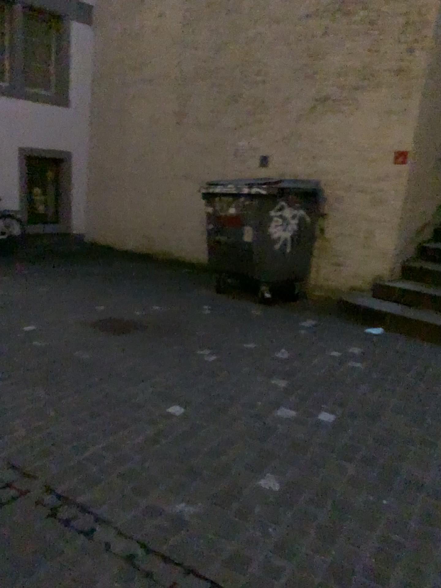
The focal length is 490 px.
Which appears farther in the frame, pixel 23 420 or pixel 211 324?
pixel 211 324

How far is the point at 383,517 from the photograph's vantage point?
6.71ft

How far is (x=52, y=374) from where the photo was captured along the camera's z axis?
337 centimetres

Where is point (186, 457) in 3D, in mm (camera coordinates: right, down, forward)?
(-168, 846, 2453)

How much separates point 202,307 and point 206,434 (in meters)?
2.39

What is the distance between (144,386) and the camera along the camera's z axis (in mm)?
3230

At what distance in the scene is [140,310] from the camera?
16.0 ft

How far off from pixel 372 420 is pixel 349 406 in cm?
18

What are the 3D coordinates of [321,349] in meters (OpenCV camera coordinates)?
(0.81, 0.49, 3.89)

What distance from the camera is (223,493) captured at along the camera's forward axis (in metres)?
2.19

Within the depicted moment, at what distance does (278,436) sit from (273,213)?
9.00 feet

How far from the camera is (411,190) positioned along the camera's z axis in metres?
4.84

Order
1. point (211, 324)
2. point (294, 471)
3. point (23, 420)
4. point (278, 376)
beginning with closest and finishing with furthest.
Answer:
point (294, 471) < point (23, 420) < point (278, 376) < point (211, 324)

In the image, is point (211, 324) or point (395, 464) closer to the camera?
point (395, 464)

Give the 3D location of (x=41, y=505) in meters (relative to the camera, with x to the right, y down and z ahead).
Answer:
(-0.76, 0.92, 2.08)

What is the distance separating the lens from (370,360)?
367 cm

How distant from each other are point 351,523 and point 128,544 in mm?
895

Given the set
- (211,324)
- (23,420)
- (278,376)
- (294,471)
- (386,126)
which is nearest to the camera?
(294,471)

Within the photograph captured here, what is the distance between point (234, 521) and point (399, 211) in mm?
3628

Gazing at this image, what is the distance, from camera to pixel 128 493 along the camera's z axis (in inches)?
85.7

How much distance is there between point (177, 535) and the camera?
6.38ft

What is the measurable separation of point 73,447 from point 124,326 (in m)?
1.92
